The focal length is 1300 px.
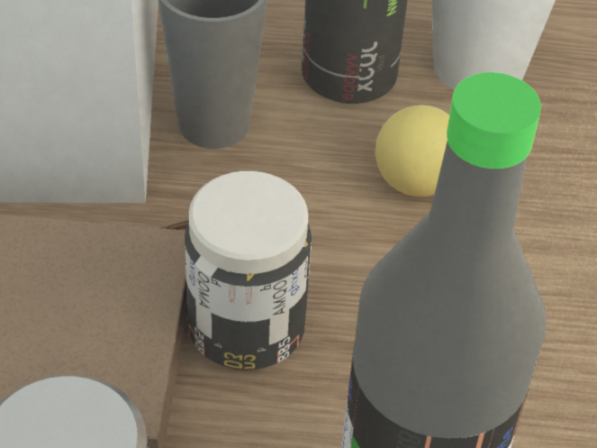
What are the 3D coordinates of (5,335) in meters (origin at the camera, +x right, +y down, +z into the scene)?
(-0.156, 0.060, 0.697)

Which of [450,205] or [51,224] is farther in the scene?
[51,224]

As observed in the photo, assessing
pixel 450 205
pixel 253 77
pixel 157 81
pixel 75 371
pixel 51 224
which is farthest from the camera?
pixel 157 81

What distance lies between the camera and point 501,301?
19.22 inches

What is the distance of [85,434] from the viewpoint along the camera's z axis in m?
0.568

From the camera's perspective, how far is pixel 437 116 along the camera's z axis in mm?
789

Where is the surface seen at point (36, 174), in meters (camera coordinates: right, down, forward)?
(-0.158, -0.030, 0.786)

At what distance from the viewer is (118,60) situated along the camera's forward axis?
72.0 cm

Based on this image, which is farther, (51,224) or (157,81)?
(157,81)

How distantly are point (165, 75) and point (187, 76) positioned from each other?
9.7 cm

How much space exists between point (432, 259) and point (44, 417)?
0.650ft

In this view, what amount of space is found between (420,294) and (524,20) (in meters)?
0.382

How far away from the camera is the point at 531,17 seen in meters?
0.827

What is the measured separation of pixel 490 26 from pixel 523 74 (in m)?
0.072

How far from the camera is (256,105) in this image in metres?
0.869

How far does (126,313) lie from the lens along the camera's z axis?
710mm

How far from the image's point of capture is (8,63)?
2.359 ft
